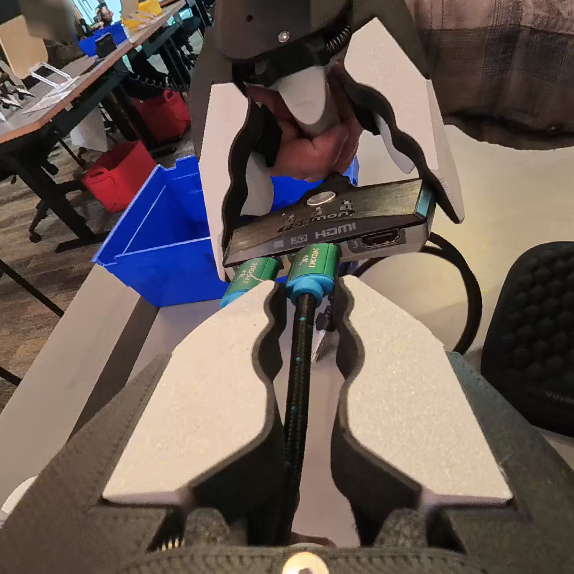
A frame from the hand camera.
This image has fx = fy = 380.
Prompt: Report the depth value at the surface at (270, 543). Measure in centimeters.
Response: 8.3

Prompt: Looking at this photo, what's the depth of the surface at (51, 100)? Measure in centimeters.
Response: 217.3

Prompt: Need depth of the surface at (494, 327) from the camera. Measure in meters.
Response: 0.306

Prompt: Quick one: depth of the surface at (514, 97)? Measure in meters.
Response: 0.265

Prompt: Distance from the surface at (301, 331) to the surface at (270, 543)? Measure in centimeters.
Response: 5.7

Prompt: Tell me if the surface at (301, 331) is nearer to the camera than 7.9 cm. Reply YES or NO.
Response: NO

